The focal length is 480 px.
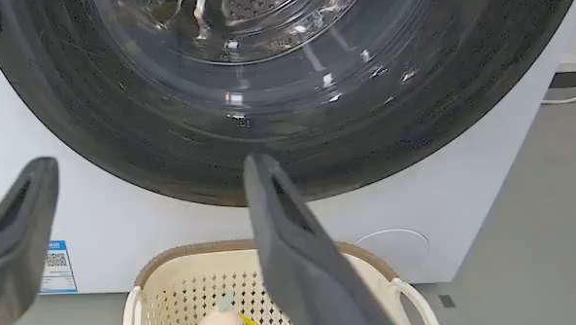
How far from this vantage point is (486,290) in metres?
0.780

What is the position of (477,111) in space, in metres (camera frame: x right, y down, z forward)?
(0.166, -0.047, 0.481)

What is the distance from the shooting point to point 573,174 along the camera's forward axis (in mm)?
1014

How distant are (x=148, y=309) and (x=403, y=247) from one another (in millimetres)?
338

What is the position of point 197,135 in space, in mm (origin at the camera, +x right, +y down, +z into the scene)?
(-89, -25, 463)

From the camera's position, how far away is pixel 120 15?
41.9 centimetres

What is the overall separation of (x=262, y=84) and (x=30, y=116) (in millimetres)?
245

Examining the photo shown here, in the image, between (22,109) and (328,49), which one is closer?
(22,109)

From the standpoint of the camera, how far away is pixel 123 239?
1.867 ft

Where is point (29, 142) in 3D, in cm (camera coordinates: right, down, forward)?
(-27.0, -1.9, 45.3)

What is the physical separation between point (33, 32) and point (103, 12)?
0.071m

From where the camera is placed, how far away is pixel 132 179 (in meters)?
0.466

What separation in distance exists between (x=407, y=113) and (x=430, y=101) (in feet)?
0.072

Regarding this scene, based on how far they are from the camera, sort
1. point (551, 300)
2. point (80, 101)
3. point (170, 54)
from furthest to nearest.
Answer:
point (551, 300)
point (170, 54)
point (80, 101)

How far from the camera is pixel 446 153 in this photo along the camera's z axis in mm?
574

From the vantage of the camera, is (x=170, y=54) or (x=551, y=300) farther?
(x=551, y=300)

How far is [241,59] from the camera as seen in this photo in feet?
1.631

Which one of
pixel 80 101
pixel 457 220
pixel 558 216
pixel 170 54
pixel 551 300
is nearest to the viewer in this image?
pixel 80 101

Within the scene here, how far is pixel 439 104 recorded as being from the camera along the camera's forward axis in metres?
0.475

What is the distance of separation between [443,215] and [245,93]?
0.297m

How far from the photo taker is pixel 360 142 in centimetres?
49.0

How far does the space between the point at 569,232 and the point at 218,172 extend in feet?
2.198
